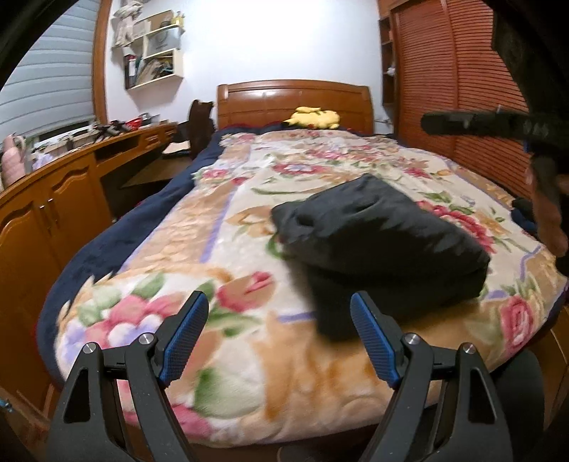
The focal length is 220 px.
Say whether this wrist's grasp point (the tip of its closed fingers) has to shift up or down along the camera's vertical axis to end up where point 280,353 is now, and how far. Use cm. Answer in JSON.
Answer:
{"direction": "down", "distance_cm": 7.3}

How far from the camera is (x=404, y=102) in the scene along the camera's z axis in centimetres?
135.0

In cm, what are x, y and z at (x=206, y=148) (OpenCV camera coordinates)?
(-45.4, -57.0, 123.7)

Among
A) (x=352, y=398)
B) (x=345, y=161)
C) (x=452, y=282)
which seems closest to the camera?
(x=352, y=398)

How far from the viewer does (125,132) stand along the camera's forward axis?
109.9 centimetres

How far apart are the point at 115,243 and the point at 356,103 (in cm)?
212.0

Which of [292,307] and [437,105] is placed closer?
[292,307]

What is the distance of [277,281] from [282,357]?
0.116m

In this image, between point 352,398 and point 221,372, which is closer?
point 352,398

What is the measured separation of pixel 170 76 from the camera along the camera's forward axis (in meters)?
1.300

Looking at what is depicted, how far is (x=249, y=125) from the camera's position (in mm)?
1652

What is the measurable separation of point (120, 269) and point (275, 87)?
74.13 inches

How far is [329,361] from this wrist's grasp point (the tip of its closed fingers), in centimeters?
10.3

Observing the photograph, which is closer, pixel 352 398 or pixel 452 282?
pixel 352 398

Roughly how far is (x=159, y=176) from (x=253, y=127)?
88.5cm

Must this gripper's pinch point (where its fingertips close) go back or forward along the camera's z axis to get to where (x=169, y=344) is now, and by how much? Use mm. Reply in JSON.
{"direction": "back", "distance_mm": 65}

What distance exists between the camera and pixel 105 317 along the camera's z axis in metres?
0.212

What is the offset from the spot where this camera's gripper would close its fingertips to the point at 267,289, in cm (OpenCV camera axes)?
(-1.4, 2.8, 14.4)

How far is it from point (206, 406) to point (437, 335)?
0.808 feet

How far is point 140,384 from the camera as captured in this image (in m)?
0.045

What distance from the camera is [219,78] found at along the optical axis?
1504mm

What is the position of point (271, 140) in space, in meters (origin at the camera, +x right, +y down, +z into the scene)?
(-0.052, -0.648, 1.331)

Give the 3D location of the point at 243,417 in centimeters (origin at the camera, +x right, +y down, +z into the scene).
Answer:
(-3.0, 15.0, 14.1)

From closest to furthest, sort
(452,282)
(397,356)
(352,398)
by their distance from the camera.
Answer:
1. (397,356)
2. (352,398)
3. (452,282)

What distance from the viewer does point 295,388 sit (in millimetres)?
161

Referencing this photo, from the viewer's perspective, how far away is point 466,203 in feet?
1.699

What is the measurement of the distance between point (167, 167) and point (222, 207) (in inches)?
38.38
